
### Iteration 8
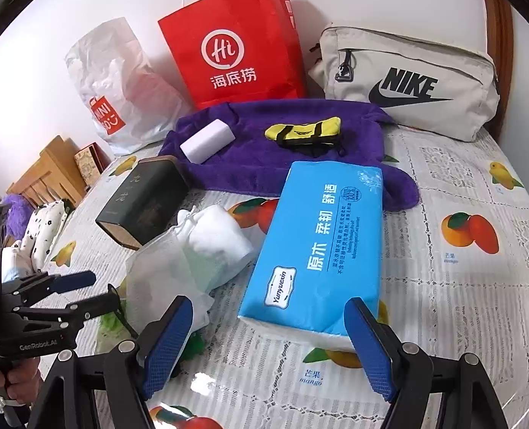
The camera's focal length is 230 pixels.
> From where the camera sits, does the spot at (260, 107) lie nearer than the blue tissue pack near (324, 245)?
Nope.
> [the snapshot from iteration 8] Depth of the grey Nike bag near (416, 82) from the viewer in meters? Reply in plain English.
It's about 0.268 m away.
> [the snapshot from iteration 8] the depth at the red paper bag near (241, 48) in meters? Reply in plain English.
Depth: 0.340 m.

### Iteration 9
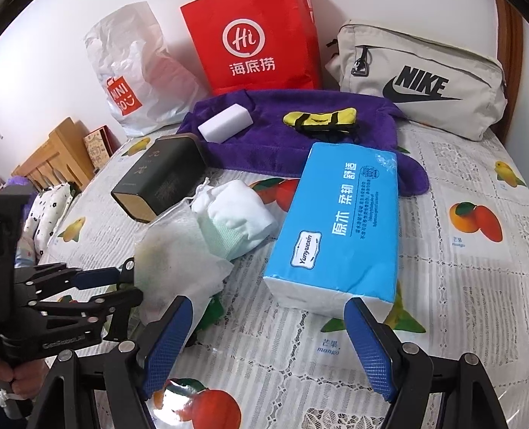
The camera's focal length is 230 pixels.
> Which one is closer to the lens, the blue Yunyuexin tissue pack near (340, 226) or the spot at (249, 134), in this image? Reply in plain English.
Closer: the blue Yunyuexin tissue pack near (340, 226)
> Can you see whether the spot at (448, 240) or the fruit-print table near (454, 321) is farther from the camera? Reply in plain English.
The spot at (448, 240) is further away.
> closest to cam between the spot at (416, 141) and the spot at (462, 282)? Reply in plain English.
It looks like the spot at (462, 282) is nearer.
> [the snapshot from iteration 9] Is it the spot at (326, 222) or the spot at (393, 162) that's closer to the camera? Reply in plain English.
The spot at (326, 222) is in front.
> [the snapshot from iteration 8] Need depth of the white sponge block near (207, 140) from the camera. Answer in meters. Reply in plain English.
Around 0.344 m.
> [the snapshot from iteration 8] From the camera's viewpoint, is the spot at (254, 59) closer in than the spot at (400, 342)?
Nope.
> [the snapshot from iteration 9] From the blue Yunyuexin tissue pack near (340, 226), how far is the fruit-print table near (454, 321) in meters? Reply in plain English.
Just about 0.137 m.
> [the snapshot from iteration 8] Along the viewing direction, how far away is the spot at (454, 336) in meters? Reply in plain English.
The spot at (454, 336) sits about 0.126 m away.
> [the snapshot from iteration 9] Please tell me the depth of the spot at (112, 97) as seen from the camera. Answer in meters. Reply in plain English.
That's 0.417 m.
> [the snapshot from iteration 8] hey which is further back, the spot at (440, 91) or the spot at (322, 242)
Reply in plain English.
It would be the spot at (440, 91).
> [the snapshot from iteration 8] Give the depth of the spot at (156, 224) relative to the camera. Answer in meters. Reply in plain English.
It's about 0.273 m away.
